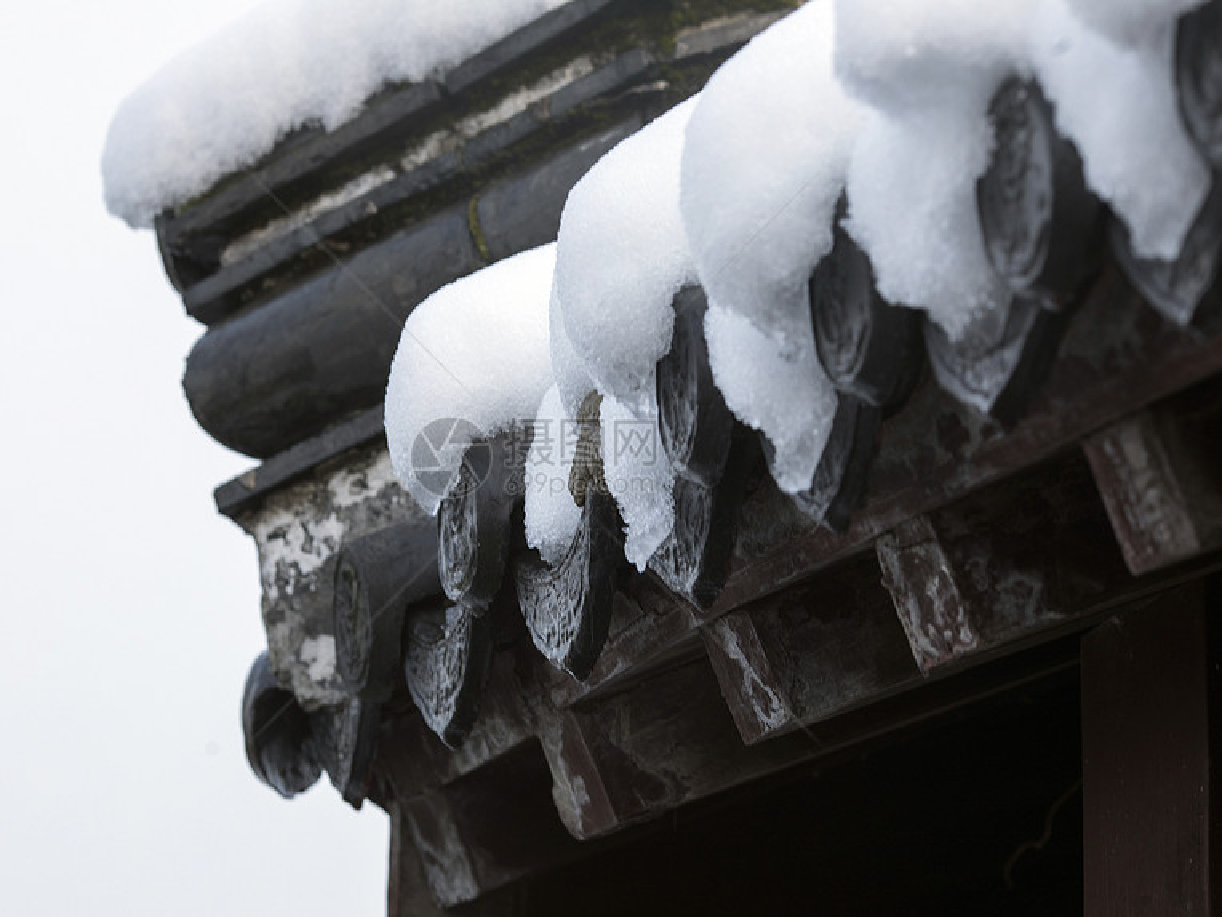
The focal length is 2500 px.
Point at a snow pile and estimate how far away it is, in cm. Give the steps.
Pixel: (626, 314)
Edges: (626, 554), (629, 138)
Apparent size = √((629 − 626)² + (554 − 138)²) = 416 px
Physical size ≈ 25.0 cm
Depth = focal length × physical size / apparent size = 2500 × 25.0 / 416 = 150.2 cm
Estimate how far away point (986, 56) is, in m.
1.179
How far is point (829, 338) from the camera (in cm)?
130.1
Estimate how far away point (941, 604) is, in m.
1.481
